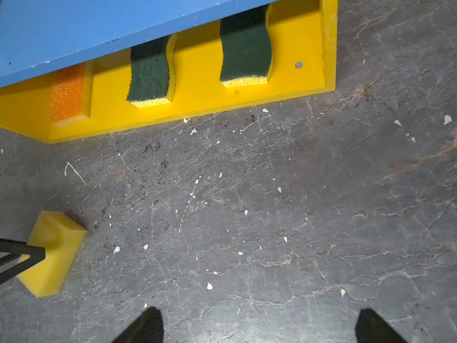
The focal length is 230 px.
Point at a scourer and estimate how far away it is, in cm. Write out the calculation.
Pixel: (244, 32)
Edges: (222, 46), (271, 46)
Span in the image = 271 - 222 = 49 px
Actual span ≈ 6.8 cm
Distance = focal length · actual span / span in the image = 230 · 6.8 / 49 = 31.9 cm
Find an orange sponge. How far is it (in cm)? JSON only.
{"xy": [71, 87], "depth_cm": 40.2}
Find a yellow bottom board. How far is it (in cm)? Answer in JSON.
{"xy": [14, 108], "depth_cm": 37.9}
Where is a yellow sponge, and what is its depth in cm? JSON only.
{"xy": [57, 234], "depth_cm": 34.9}
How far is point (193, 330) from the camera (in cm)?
28.8
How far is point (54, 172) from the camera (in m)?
0.42
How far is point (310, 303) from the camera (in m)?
0.26
